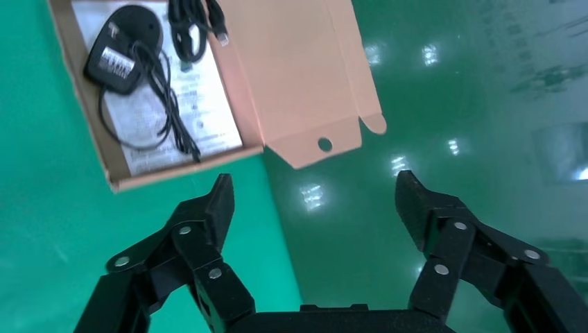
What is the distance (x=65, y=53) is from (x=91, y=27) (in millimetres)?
45

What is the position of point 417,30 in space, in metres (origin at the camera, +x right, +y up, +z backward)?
(0.327, 0.374, -0.807)

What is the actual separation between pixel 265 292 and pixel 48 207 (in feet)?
0.90

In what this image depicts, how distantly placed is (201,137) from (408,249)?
18.73 inches

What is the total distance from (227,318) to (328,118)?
42.9 centimetres

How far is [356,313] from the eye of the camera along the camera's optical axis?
0.232 feet

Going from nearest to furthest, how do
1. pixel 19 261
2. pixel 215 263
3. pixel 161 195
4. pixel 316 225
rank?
1. pixel 215 263
2. pixel 19 261
3. pixel 161 195
4. pixel 316 225

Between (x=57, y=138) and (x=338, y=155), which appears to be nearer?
(x=57, y=138)

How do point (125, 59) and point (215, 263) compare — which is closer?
point (215, 263)

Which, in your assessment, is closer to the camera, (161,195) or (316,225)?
(161,195)

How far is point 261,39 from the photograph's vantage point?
425 millimetres

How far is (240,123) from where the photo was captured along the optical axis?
429mm

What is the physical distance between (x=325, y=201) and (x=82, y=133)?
35.0 cm

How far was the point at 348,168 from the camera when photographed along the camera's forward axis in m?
0.56

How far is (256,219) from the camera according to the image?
0.43 meters

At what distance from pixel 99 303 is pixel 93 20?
0.38 metres

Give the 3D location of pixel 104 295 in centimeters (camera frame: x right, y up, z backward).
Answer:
(-5.2, -3.4, -8.1)

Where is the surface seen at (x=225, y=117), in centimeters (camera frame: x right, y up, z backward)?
(-9.9, 7.3, -42.2)

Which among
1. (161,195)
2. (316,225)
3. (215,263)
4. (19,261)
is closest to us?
(215,263)

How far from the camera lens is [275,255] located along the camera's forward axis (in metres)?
0.44

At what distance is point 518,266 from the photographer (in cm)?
9.3

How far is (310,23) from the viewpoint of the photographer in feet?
1.53

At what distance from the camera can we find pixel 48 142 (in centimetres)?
30.8
